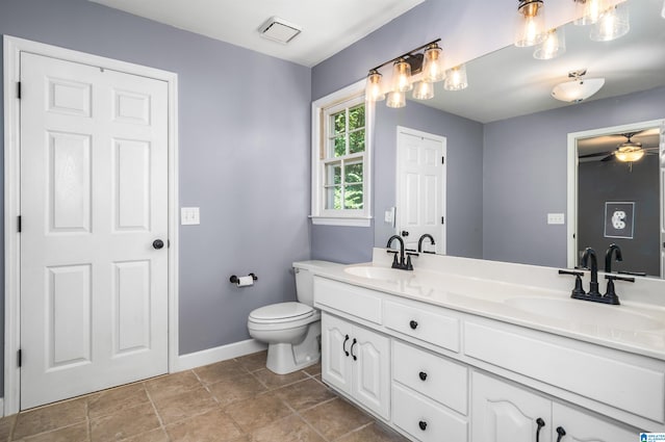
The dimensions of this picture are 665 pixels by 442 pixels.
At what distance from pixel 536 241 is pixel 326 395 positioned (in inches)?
59.3

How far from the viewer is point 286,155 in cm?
302

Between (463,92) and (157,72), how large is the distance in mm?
2017

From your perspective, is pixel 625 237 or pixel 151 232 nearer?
pixel 625 237

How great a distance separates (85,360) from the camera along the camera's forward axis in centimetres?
221

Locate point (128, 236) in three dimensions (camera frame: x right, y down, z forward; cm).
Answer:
(-136, 10, 234)

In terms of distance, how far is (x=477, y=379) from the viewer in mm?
1340

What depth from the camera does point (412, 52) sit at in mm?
2173

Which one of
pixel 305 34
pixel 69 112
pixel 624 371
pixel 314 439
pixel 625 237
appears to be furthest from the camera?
pixel 305 34

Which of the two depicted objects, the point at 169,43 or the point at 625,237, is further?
the point at 169,43

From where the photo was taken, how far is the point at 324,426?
1.85 m

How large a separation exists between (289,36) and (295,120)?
2.22 feet

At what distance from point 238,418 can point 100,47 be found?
241cm

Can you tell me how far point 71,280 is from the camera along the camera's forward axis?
7.09 ft

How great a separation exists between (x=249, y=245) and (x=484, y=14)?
7.21 ft

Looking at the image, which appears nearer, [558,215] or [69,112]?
[558,215]

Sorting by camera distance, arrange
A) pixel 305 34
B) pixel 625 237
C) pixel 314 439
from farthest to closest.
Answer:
1. pixel 305 34
2. pixel 314 439
3. pixel 625 237

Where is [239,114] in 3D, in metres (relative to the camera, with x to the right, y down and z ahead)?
(-0.73, -0.84, 2.76)

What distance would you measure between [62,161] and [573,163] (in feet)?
9.06

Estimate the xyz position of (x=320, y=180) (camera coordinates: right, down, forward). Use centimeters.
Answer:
(-11, -36, 310)

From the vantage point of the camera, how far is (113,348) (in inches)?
90.5

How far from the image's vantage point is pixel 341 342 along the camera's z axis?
2.03m

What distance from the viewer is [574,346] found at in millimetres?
1053
